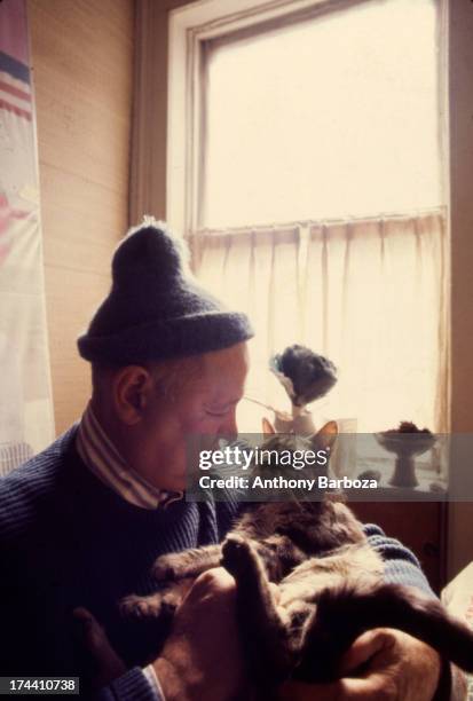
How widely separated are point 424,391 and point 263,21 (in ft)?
4.87

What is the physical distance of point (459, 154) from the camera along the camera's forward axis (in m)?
1.52

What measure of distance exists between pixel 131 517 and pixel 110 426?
4.2 inches

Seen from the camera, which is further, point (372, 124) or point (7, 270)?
point (372, 124)

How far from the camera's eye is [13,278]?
58.5 inches

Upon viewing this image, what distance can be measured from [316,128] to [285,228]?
1.26ft

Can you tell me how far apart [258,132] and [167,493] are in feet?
5.54

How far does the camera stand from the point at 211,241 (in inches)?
79.4

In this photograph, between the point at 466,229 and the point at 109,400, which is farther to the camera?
the point at 466,229

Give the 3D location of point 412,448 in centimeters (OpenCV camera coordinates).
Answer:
(47, 26, 139)

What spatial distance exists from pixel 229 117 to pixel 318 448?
1645 mm

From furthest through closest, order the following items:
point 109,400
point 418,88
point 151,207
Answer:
point 151,207 → point 418,88 → point 109,400

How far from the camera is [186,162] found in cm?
211

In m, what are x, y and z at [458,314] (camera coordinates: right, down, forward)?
(0.63, -0.10, 1.50)

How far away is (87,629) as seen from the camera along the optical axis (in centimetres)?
50

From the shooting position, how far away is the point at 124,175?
2.05 metres

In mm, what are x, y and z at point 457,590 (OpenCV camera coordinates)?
(381, 414, 908)

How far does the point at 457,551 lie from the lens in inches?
56.4

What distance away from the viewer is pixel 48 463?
65 cm

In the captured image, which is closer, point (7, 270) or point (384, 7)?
point (7, 270)

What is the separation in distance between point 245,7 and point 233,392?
1891 millimetres

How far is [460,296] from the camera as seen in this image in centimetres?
150

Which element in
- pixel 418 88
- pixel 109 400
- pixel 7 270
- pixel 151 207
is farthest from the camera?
pixel 151 207
